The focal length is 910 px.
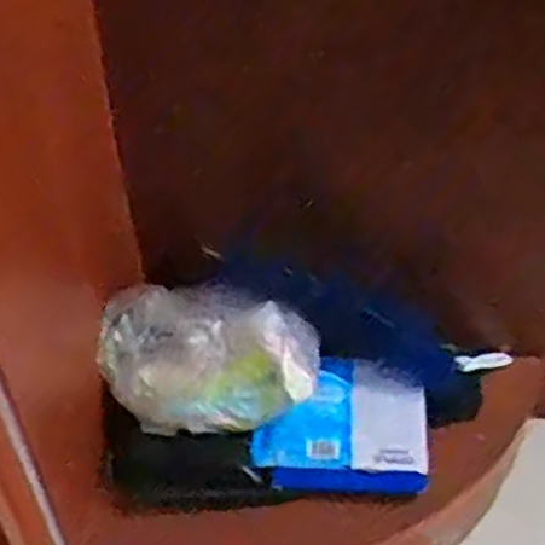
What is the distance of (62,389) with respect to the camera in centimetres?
87.8

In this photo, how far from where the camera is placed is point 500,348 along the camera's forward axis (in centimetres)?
100.5

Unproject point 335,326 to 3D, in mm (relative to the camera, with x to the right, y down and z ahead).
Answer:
(67, 59, 980)

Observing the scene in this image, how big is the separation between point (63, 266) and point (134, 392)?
0.460ft

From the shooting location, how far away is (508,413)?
982 millimetres

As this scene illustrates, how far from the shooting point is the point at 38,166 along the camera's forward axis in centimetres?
84.5

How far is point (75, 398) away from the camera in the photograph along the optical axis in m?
0.880

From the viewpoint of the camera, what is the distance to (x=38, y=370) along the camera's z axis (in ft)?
2.859

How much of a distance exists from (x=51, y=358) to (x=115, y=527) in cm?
19.2

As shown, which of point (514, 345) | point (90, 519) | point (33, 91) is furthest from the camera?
point (514, 345)

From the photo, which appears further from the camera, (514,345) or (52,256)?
(514,345)

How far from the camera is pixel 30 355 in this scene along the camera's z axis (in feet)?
2.849

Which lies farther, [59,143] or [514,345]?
[514,345]

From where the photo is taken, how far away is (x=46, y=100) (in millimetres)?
823

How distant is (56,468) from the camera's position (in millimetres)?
894

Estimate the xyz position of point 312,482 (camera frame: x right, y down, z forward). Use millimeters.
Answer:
(40, 211, 899)

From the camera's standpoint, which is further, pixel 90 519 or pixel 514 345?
pixel 514 345

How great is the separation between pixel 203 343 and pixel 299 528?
228mm

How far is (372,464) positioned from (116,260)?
0.319 m

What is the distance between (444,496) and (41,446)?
17.12 inches

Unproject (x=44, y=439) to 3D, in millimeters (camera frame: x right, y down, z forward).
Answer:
(-229, 167, 889)

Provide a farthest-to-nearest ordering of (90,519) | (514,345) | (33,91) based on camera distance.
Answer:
(514,345)
(90,519)
(33,91)

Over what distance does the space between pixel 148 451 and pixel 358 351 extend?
0.249 meters
